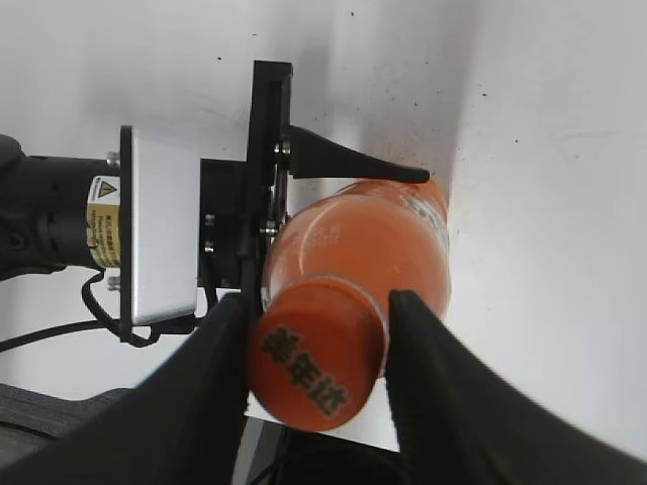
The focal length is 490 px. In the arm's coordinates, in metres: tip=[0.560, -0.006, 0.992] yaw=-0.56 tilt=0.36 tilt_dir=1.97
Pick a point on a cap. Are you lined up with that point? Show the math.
Cap: at (314, 359)
Going straight down, the gripper lands at: (321, 328)
Error right in the picture: about 0.004 m
Error up in the picture: about 0.001 m
Picture right, in the arm's axes = (cos(yaw), sin(yaw)) = (cos(-0.56), sin(-0.56)) = (0.847, -0.531)
Picture up, in the arm's axes = (-sin(yaw), cos(yaw)) = (0.531, 0.847)
Move = error right * picture right + error up * picture up = 0.004 * (0.847, -0.531) + 0.001 * (0.531, 0.847) = (0.004, -0.001) m
Goal = tip + move = (0.560, -0.006) + (0.004, -0.001) = (0.564, -0.007) m
Length of the move = sqrt(0.004^2 + (-0.001)^2) = 0.004 m
Lined up (within 0.02 m)? 0.004 < 0.02, so yes
